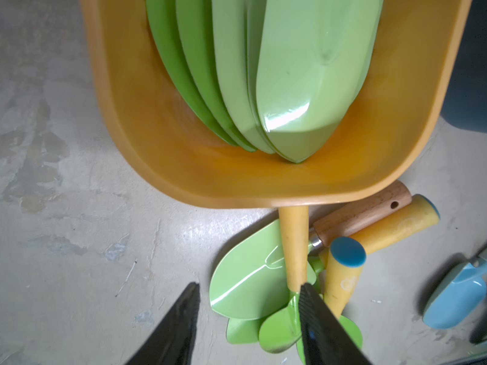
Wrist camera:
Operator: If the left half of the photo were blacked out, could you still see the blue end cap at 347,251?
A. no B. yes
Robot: B
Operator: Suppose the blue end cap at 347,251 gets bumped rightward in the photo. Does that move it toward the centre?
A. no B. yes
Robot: A
